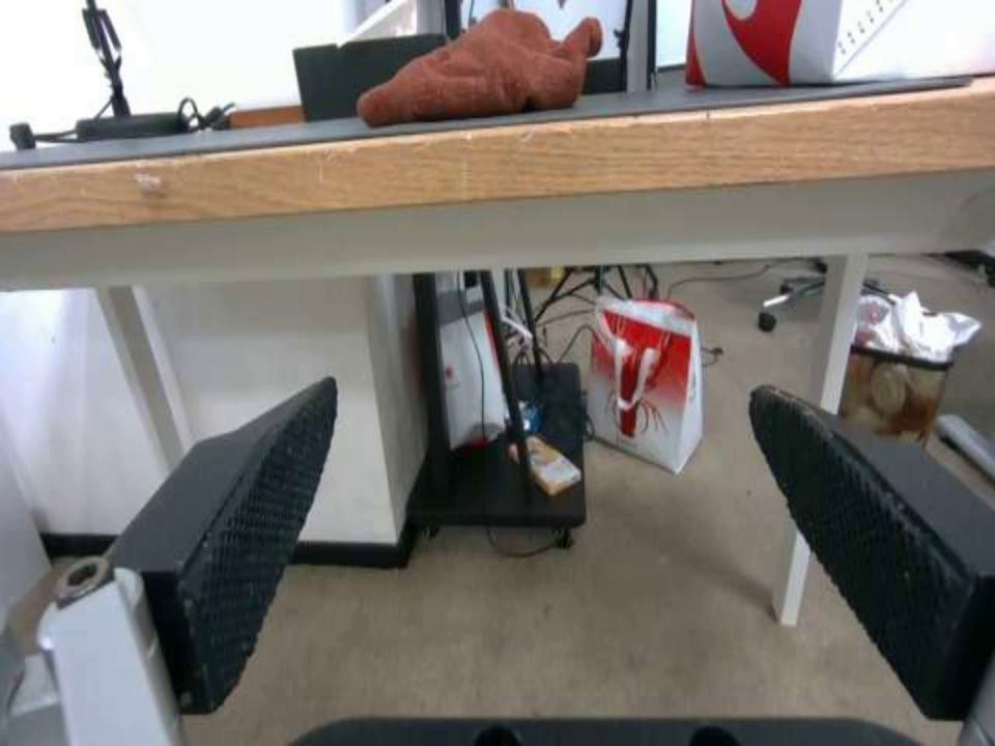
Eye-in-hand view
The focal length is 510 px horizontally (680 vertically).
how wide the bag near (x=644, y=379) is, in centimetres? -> That'd be about 30.7 cm.
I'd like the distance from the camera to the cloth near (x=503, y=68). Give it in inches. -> Roughly 11.1 in from the viewpoint.
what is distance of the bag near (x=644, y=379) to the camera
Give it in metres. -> 1.368 m from the camera.
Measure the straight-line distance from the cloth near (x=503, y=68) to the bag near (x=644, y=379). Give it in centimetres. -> That's roughly 116.3 cm.
